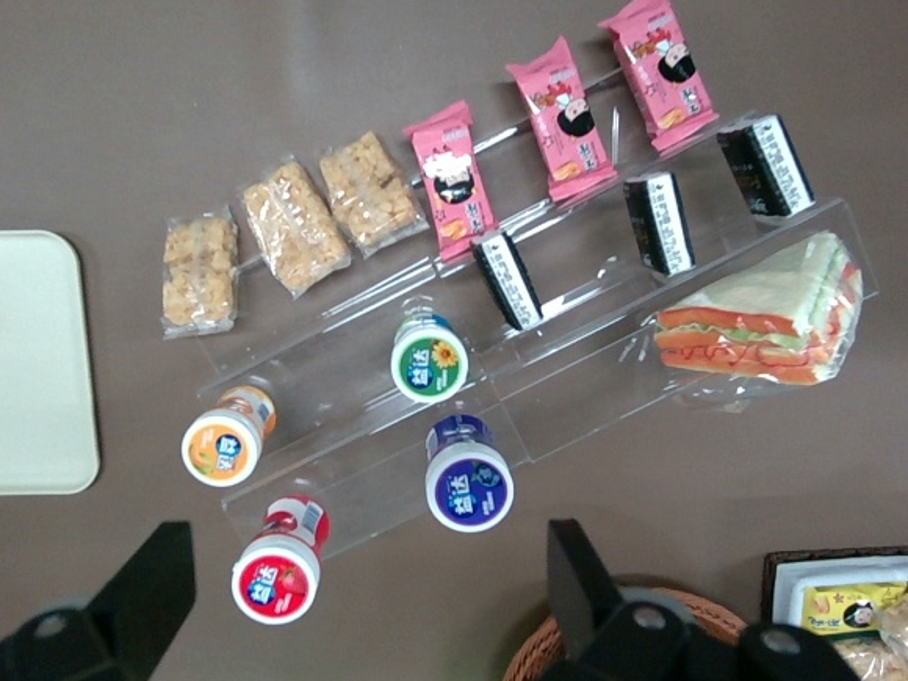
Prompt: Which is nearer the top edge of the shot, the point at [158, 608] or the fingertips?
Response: The fingertips.

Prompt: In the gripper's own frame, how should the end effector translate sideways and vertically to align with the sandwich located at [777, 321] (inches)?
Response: Right: 8.7 inches; up: 1.0 inches.

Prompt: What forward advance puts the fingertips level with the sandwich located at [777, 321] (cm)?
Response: 20.2 centimeters.

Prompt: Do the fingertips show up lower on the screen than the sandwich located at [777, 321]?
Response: Yes.

